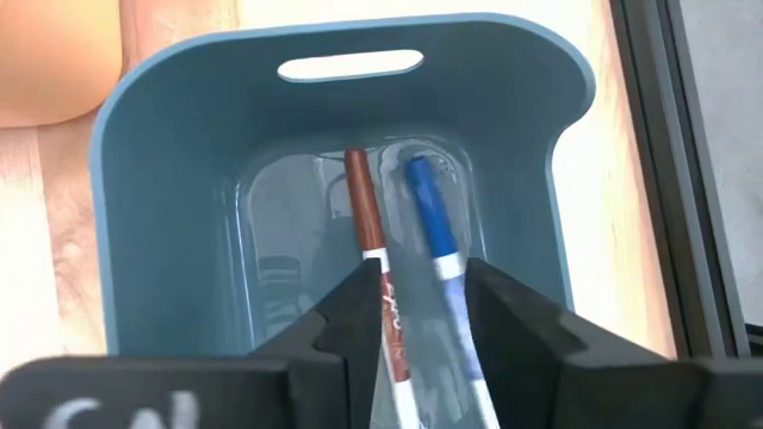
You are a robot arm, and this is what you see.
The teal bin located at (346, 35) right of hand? No
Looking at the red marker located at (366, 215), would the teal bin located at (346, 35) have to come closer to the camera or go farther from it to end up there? Farther
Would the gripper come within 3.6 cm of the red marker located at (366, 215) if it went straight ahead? Yes
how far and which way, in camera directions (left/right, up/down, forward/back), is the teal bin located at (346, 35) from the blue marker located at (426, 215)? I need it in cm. Left 2.9 cm, up 4.9 cm, back 6.7 cm
